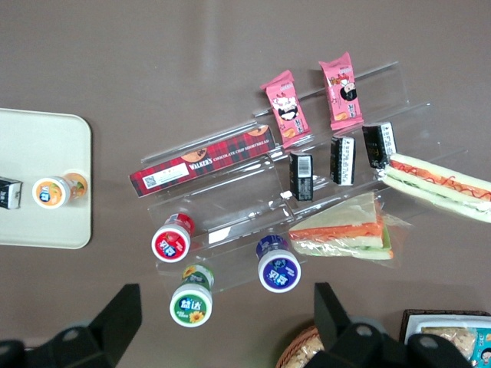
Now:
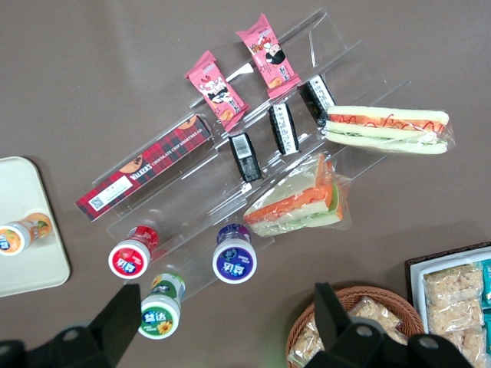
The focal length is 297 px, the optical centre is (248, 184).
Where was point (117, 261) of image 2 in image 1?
[160, 242]
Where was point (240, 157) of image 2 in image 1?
[300, 176]
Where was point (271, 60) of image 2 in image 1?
[343, 96]
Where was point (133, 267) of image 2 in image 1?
[173, 251]
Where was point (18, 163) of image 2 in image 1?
[75, 122]
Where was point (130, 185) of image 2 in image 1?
[187, 173]
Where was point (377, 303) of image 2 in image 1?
hidden
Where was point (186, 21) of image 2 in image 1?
[273, 37]
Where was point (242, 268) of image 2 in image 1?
[285, 279]
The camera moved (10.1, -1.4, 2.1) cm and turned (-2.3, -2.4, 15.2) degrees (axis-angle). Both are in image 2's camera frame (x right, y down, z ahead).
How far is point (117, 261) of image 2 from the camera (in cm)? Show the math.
Match in image 1: (160, 242)
Lens distortion: small
Without the rotation = (160, 242) rotated by (2.3, 2.4, -15.2) degrees = (190, 248)
Parallax in x = 190 - 117 = 73 px
Pixels from centre = 190 - 248 = -58 px
Depth = (focal length × move right - pixels from centre × move ahead) / parallax = (297 × 10.1 - (-58) × 2.1) / 73 = (2999.7 - (-121.8)) / 73 = 3121.5 / 73 = 42.8 cm
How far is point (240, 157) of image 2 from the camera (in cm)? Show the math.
Match in image 1: (300, 176)
Lens distortion: small
Without the rotation = (300, 176) rotated by (2.3, 2.4, -15.2) degrees = (307, 149)
Parallax in x = 307 - 240 = 67 px
Pixels from centre = 307 - 248 = 59 px
Depth = (focal length × move right - pixels from centre × move ahead) / parallax = (297 × 10.1 - 59 × 2.1) / 67 = (2999.7 - 123.9) / 67 = 2875.8 / 67 = 42.9 cm
